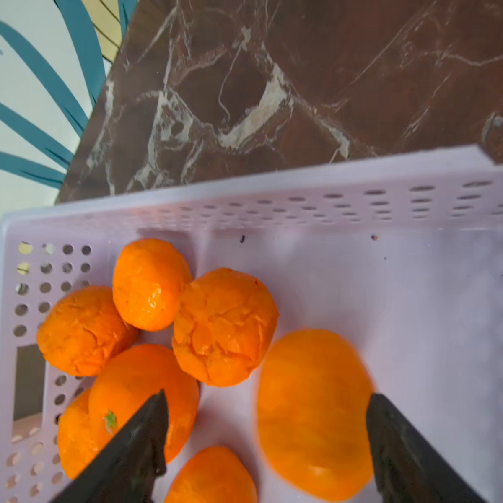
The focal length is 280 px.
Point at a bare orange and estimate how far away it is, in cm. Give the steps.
Location: (152, 273)
Opposite edges: (130, 323), (166, 242)
Size in pixels = √((166 − 130)² + (323 − 242)²) = 89 px
Real size ≈ 5.9 cm
Distance = focal length × real size / size in pixels = 280 × 5.9 / 89 = 18.6 cm
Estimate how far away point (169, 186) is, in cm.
24.4
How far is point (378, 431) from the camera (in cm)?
8.6
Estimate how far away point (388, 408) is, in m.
0.083
